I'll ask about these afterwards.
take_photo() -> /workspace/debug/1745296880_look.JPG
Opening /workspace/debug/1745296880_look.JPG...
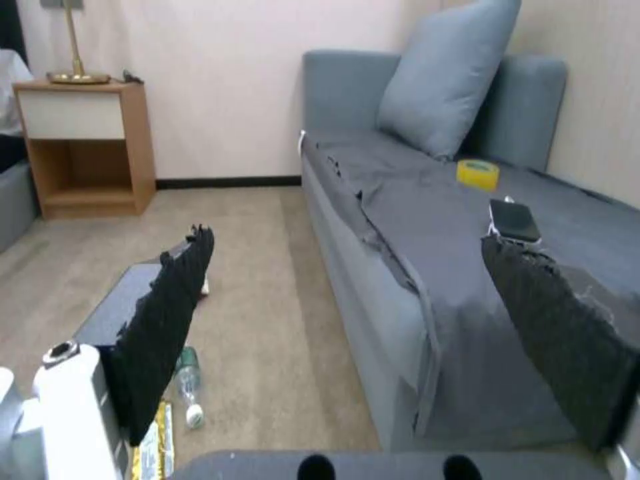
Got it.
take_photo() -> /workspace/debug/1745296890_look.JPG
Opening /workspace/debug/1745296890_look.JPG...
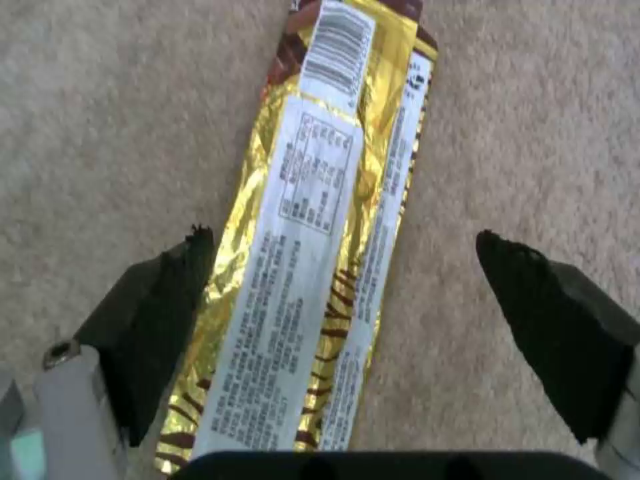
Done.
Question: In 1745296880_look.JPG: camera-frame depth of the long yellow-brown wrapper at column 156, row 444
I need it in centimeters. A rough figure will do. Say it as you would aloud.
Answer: Sixty-four centimetres.

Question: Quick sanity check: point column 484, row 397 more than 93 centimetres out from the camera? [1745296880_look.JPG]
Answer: No.

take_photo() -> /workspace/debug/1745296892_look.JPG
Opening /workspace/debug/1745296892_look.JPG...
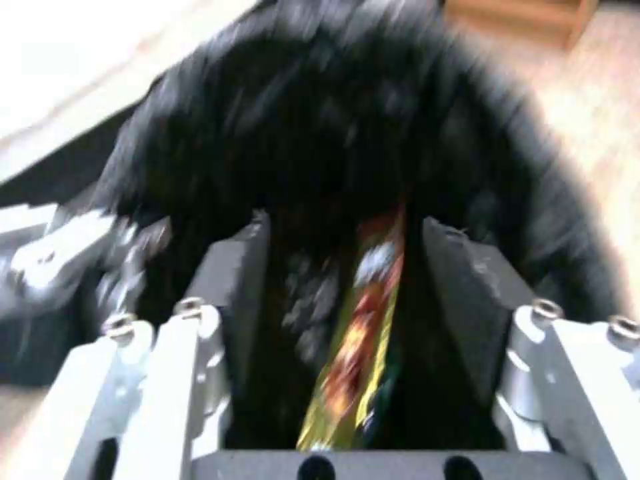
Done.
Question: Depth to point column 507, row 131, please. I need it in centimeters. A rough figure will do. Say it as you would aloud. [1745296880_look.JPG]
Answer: One hundred sixteen centimetres.

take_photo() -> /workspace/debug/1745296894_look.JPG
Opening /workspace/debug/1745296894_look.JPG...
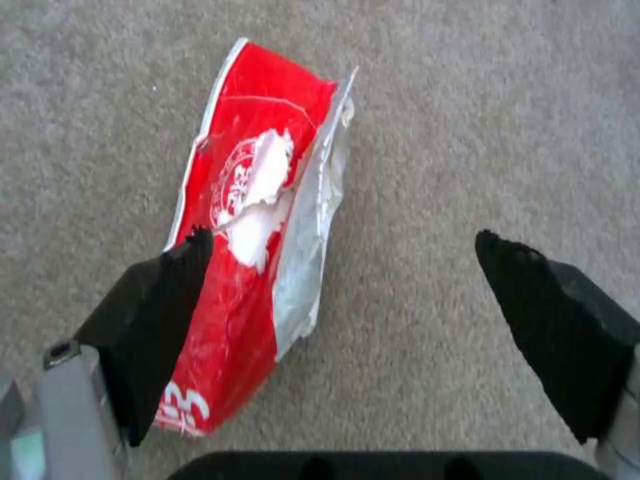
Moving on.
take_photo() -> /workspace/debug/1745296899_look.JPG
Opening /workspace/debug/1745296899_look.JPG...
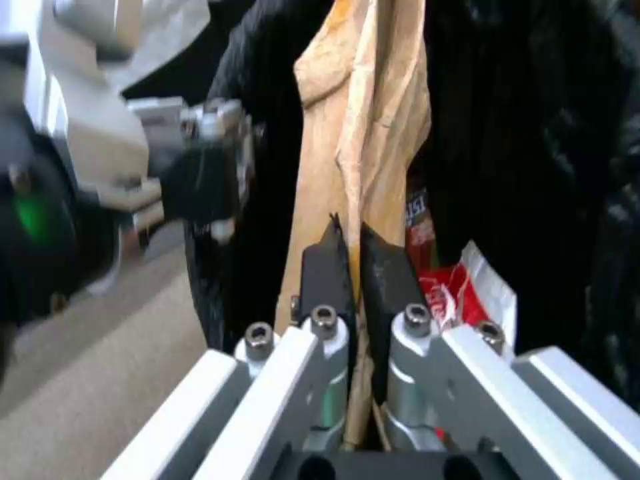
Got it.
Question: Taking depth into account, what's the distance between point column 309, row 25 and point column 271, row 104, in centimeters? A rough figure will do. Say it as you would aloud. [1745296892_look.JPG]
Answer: Four centimetres.

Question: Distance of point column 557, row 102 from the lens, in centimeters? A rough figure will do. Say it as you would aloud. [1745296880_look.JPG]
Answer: One hundred eight centimetres.

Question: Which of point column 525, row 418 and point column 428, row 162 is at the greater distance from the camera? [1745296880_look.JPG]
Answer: Point column 428, row 162.

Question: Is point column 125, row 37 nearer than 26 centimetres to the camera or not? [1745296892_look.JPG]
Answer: No.

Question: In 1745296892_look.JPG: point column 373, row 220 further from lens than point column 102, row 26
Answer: No.

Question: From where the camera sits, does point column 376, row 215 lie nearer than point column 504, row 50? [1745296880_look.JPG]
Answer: Yes.

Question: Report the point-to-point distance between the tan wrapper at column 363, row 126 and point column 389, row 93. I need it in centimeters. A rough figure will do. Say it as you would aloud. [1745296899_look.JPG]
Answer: Two centimetres.

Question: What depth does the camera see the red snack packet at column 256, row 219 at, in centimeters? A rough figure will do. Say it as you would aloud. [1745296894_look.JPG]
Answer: Fourteen centimetres.

